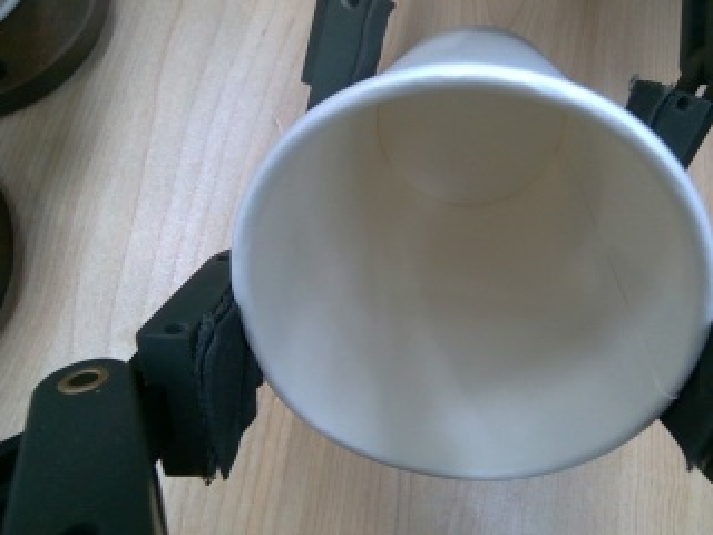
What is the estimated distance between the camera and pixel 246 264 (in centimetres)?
7.6

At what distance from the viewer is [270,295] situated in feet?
0.28

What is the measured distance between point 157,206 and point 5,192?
0.05m

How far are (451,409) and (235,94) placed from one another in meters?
0.14

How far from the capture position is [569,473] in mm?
171

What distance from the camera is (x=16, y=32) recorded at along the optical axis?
0.17 meters

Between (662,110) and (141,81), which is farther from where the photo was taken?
(141,81)

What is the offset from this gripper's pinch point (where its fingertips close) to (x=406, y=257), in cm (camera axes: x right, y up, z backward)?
(-0.4, 1.0, -1.3)

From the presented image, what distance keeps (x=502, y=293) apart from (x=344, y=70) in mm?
62

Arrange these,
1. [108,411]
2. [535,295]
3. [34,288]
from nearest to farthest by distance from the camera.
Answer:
[108,411] < [535,295] < [34,288]

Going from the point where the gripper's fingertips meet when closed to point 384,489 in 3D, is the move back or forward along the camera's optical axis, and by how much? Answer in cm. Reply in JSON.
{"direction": "forward", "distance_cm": 5.0}

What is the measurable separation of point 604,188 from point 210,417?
82 mm

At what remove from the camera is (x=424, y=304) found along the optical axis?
0.372 ft

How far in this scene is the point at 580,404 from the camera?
0.274 ft

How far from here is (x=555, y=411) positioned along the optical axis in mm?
86

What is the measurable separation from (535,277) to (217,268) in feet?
0.23

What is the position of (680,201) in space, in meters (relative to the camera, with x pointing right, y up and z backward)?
(0.043, 0.009, -0.061)

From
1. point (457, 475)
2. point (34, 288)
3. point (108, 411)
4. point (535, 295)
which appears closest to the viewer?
point (108, 411)

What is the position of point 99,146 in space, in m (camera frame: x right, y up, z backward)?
(-0.089, 0.042, -0.174)

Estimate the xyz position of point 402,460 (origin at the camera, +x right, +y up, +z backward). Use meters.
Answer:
(0.008, -0.034, -0.084)

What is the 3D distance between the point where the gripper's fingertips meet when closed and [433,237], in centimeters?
2.8

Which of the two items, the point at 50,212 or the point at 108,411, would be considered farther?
the point at 50,212

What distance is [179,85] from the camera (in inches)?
7.19

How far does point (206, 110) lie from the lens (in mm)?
182

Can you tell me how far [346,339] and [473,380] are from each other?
27 mm

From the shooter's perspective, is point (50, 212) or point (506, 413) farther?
point (50, 212)

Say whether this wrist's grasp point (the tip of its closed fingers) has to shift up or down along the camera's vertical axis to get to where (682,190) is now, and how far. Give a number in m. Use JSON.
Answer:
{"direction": "up", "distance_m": 0.017}
